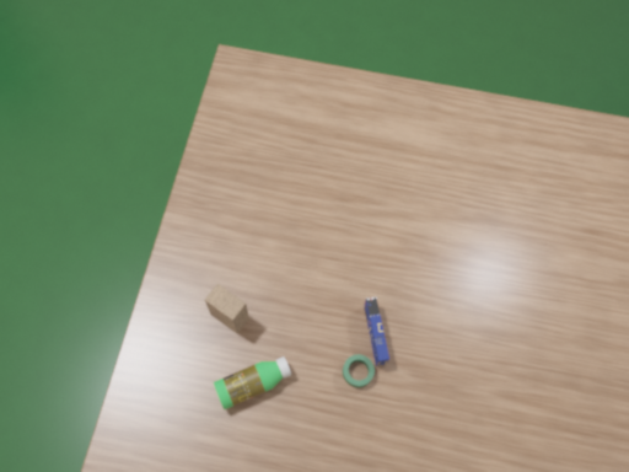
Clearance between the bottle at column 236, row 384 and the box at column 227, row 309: 60 millimeters
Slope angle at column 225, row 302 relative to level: 1 degree
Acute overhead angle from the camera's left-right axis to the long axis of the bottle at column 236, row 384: 24 degrees
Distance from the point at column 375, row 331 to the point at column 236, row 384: 224 millimeters
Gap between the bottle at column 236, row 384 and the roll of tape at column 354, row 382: 80 millimeters
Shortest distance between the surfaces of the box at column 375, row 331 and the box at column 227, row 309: 185 millimeters
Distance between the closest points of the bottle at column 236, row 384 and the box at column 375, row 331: 133 millimeters
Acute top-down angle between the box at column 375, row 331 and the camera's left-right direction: 81 degrees
